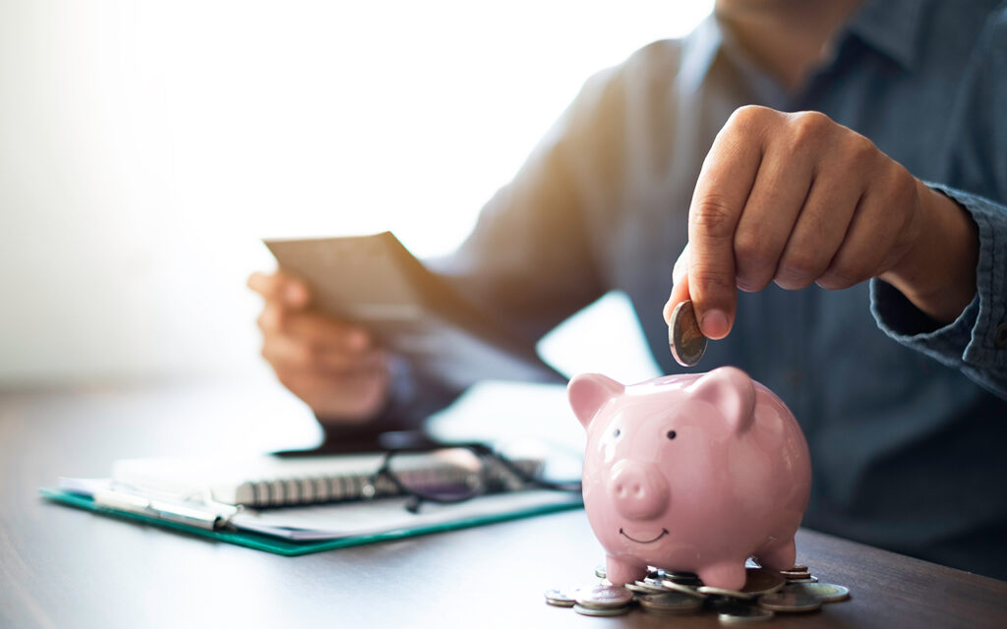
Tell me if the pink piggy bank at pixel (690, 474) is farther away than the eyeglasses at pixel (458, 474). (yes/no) no
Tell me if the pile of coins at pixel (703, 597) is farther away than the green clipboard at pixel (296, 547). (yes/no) no
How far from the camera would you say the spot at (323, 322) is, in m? Depth: 0.902 meters.
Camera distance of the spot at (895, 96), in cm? Depth: 86.8 centimeters.
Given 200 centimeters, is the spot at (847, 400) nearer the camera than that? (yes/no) yes
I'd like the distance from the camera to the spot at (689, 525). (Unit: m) The spot at (689, 525) sits about 0.490 meters away.
